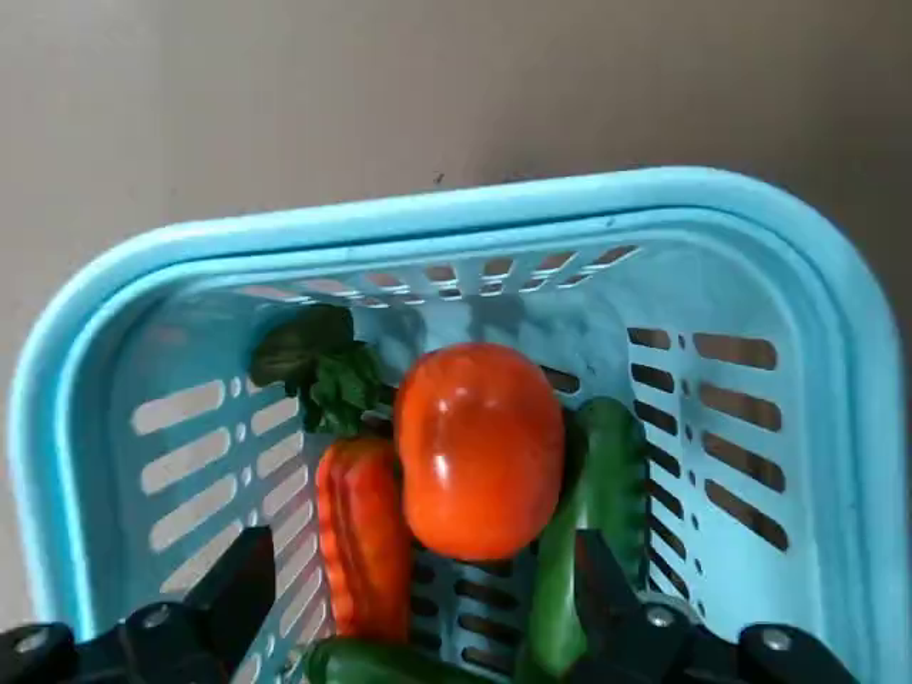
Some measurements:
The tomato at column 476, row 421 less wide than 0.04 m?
No
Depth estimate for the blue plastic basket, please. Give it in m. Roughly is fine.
Roughly 0.18 m
